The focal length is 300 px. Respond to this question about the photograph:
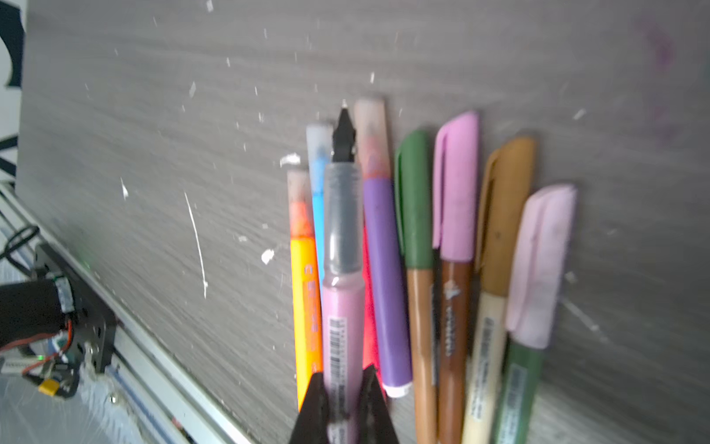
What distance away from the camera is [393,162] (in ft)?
0.497

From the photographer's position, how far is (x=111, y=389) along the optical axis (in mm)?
280

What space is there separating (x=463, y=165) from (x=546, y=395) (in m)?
0.095

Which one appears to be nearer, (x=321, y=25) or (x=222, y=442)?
(x=321, y=25)

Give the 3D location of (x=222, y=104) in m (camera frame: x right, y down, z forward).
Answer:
(-0.096, -0.079, 0.207)

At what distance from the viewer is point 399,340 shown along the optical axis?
143 mm

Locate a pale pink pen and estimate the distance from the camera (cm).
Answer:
(343, 312), 7.7 cm

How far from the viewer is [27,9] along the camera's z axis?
1.258 feet

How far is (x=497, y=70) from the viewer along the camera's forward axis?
0.420 ft

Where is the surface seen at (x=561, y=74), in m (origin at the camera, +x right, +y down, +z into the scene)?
(0.080, -0.054, 0.117)

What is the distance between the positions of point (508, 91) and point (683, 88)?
5.2 cm

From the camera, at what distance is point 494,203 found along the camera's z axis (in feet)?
0.401

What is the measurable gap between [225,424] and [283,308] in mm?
104

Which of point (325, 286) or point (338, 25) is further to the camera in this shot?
point (338, 25)

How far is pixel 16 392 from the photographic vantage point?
0.430 meters

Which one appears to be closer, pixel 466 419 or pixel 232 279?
pixel 466 419

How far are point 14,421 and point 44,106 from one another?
0.457 m

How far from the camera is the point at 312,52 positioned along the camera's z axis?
170 mm
